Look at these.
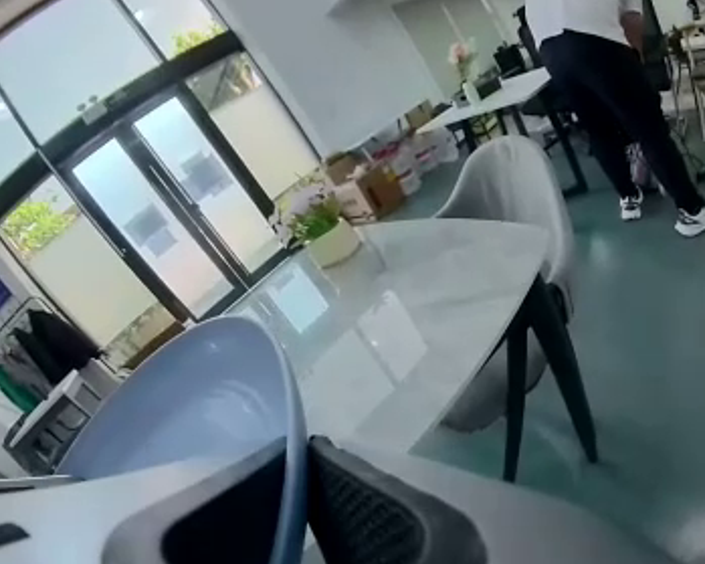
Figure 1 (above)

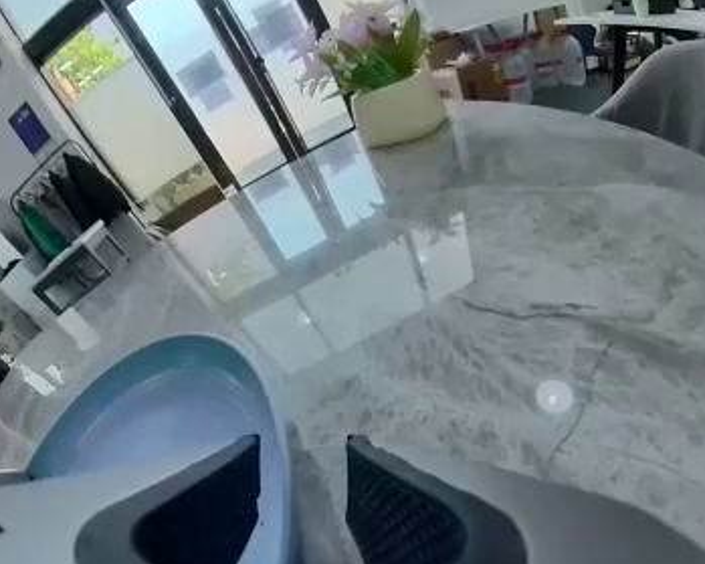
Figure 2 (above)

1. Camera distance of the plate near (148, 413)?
The distance between the camera and the plate near (148, 413) comes out to 0.14 metres.
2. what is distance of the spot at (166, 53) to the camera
The distance between the lens and the spot at (166, 53) is 2.11 metres.
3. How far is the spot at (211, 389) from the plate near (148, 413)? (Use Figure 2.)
The spot at (211, 389) and the plate near (148, 413) sit about 0.05 metres from each other.
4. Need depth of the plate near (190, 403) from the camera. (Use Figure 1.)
Looking through the camera, the plate near (190, 403) is about 0.16 metres away.
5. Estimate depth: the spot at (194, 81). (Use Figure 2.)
The distance between the lens and the spot at (194, 81) is 2.33 metres.
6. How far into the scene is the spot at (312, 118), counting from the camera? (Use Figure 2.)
From the look of it, the spot at (312, 118) is 2.87 metres from the camera.
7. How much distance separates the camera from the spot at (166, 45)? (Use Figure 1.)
Relative to the camera, the spot at (166, 45) sits at a depth of 2.56 metres.
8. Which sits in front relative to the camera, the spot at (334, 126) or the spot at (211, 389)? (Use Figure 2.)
Of the spot at (334, 126) and the spot at (211, 389), the lower depth value goes to the spot at (211, 389).
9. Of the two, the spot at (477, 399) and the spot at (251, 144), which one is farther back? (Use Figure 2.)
Of the spot at (477, 399) and the spot at (251, 144), the camera is farther from the spot at (251, 144).
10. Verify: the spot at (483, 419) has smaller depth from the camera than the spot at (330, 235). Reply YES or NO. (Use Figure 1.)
YES
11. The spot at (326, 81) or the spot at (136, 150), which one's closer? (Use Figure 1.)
Between the spot at (326, 81) and the spot at (136, 150), the nearer to the camera turns out to be the spot at (136, 150).
